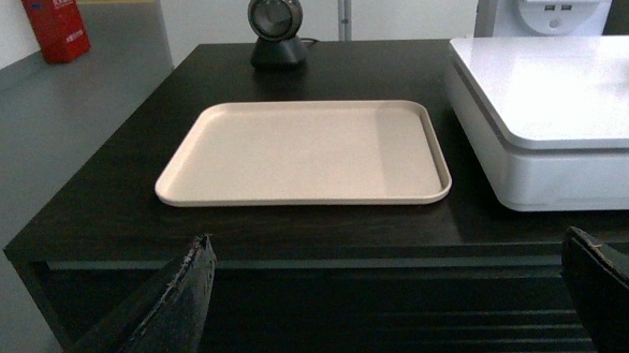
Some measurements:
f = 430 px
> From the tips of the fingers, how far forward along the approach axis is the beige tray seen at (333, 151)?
The gripper's remaining advance to be level with the beige tray seen at (333, 151) is 35.9 centimetres.
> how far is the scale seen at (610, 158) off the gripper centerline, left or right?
Lining my fingers up with the scale seen at (610, 158) takes a sideways move of 21.4 centimetres to the right.
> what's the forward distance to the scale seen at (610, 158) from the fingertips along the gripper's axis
The along-axis distance from the fingertips to the scale seen at (610, 158) works out to 22.8 centimetres.
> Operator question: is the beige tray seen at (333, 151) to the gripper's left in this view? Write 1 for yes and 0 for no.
1
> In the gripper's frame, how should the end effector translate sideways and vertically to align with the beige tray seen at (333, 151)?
The sideways and vertical offset from the gripper's axis to the beige tray seen at (333, 151) is 2.3 centimetres to the left and 19.5 centimetres down.
